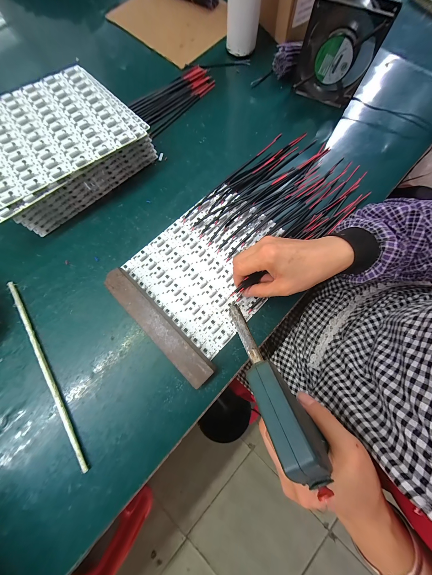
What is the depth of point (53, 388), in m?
0.26
